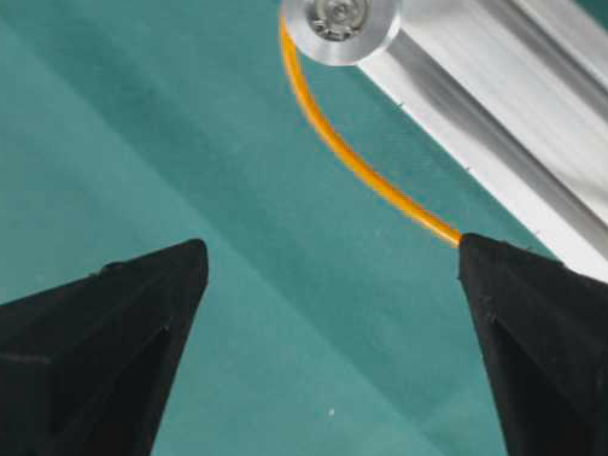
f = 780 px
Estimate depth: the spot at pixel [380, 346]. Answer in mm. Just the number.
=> 307
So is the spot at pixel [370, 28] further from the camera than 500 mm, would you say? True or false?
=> false
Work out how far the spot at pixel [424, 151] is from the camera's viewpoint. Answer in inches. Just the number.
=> 11
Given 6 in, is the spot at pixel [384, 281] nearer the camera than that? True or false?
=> false
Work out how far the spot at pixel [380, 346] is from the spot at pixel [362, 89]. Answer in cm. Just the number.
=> 10
